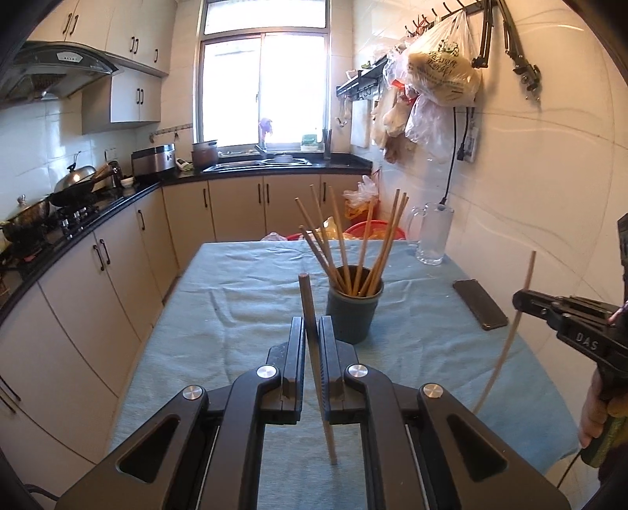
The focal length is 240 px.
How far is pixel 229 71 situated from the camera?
60.15 inches

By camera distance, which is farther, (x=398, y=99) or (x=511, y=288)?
(x=398, y=99)

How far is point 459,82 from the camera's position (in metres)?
0.435

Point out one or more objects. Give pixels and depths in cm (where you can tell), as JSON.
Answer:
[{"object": "stove counter", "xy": [78, 212]}, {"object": "blue cloth", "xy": [243, 298], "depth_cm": 45.2}, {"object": "dark grey utensil cup", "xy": [355, 310], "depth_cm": 32.3}]

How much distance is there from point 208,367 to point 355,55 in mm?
2227

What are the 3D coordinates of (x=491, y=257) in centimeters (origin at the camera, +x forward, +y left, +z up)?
(56.3, -52.4, 1.1)

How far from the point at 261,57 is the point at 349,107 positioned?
91.0cm

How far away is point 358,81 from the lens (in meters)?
1.186

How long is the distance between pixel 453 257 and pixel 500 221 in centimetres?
25.6

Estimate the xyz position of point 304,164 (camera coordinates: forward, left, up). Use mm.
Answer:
(1547, 51, 661)

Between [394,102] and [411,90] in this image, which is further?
[394,102]

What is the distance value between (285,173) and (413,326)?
1294 mm

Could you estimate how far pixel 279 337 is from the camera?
0.372 m

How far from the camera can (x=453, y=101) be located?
1.665 feet

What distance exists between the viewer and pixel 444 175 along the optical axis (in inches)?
29.52

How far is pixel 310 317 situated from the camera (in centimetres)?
12.3

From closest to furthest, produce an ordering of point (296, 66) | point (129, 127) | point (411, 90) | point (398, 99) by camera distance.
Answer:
point (411, 90) < point (398, 99) < point (129, 127) < point (296, 66)

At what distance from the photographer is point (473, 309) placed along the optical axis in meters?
0.420
